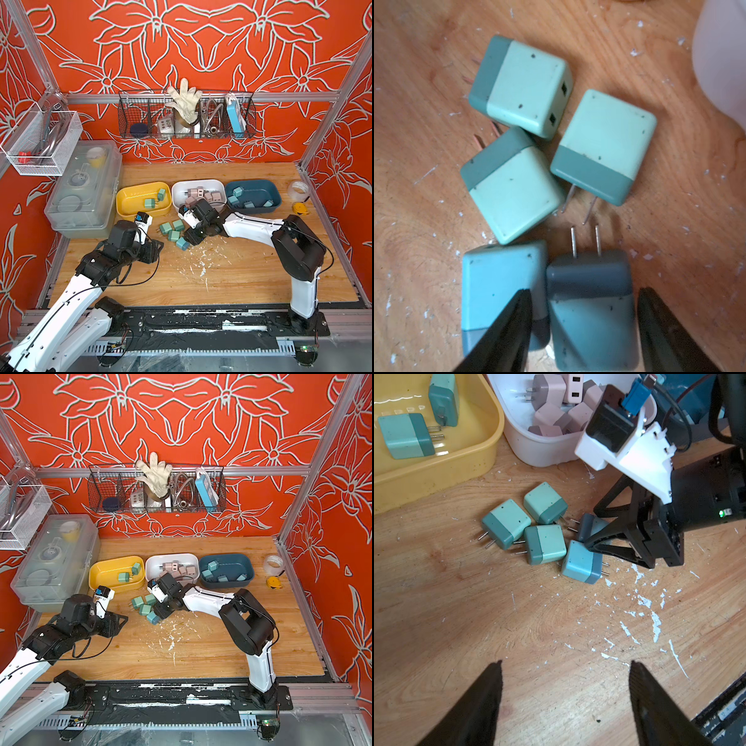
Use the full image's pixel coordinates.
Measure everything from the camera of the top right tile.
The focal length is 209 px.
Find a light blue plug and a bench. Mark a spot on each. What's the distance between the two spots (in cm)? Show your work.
Light blue plug: pixel (590, 321), depth ~ 9.0 cm
Bench: pixel (390, 161), depth ~ 14.8 cm
Gap across the image ~ 15.6 cm
Depth gap = 14.8 - 9.0 = 5.8 cm
Distance = sqrt(gap across the image**2 + depth gap**2) = sqrt(15.6**2 + 5.8**2) = 16.6 cm
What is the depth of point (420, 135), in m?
0.15
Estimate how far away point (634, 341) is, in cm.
9.0
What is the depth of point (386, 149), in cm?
14.9
